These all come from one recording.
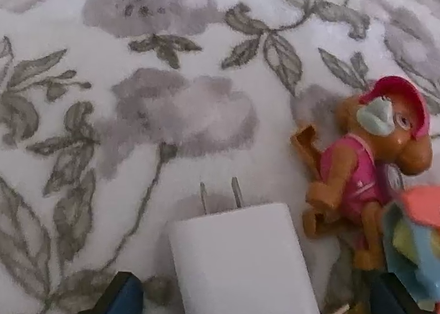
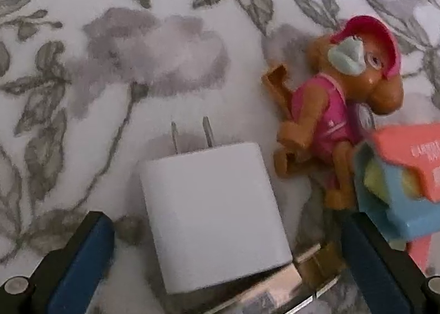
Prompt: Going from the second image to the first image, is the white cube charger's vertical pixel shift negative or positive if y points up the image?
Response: Negative

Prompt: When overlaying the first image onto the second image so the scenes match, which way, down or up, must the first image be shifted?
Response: Up

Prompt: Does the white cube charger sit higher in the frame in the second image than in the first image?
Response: Yes

